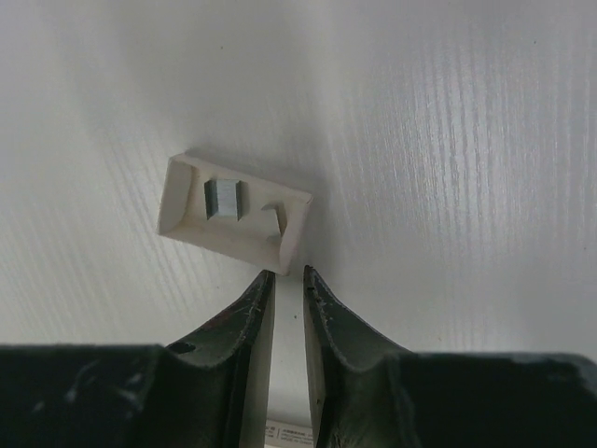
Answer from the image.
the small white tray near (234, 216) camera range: 143 mm
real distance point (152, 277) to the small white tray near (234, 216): 50 mm
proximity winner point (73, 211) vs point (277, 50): point (277, 50)
